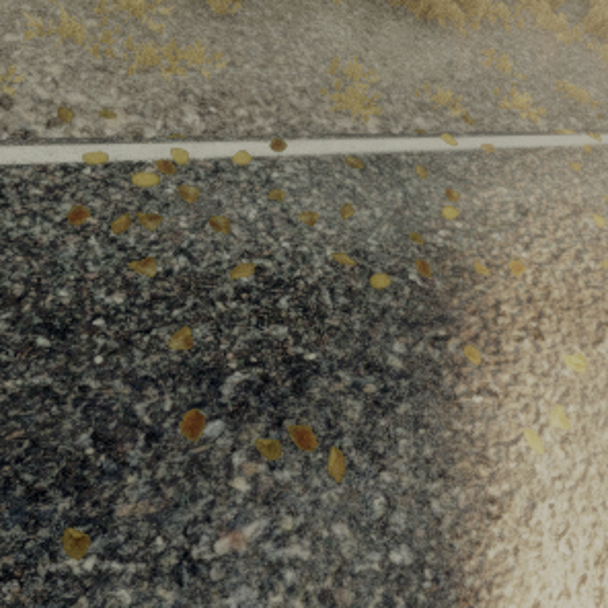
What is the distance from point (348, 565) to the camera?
305cm

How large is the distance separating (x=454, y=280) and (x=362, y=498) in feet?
5.35

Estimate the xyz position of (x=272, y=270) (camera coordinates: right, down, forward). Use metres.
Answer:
(-0.16, -0.22, 3.92)

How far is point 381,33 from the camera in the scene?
20.6ft

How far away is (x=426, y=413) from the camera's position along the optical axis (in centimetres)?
359

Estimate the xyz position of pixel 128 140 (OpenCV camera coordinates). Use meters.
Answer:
(-1.10, -1.07, 4.34)

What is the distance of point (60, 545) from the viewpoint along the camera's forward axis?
2.84 metres

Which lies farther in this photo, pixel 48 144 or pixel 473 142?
pixel 473 142

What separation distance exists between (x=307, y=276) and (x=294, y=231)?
36 centimetres

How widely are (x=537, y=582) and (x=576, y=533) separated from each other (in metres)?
0.38

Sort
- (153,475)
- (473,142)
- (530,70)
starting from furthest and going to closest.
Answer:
(530,70) → (473,142) → (153,475)

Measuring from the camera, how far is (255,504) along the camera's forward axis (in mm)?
3104

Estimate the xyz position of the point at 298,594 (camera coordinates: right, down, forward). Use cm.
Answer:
(1, 117, 294)

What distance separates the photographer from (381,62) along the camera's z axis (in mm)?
5975

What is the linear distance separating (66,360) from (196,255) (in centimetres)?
90

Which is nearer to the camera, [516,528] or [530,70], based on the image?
[516,528]

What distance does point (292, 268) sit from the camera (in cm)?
397

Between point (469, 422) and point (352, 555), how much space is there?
3.23 ft

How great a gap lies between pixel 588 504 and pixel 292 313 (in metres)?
1.91

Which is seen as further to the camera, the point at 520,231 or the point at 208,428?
the point at 520,231

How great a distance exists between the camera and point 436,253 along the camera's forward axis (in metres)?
4.37

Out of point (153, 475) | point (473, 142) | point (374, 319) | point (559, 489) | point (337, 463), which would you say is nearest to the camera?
point (153, 475)

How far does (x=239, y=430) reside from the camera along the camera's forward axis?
329 centimetres
